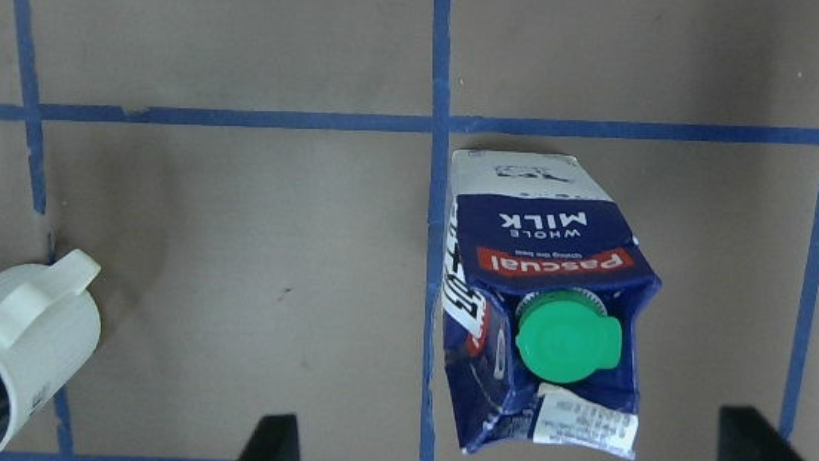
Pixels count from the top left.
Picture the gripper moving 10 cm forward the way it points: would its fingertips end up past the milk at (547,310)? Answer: Yes
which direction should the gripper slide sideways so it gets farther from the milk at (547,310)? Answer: Left
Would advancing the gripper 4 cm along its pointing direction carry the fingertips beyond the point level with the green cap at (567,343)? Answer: No
